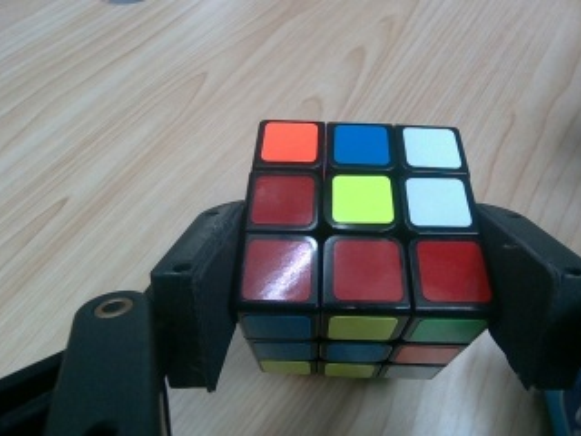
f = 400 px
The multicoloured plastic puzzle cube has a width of 2.1 inches.
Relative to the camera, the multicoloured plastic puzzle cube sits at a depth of 3.7 inches.
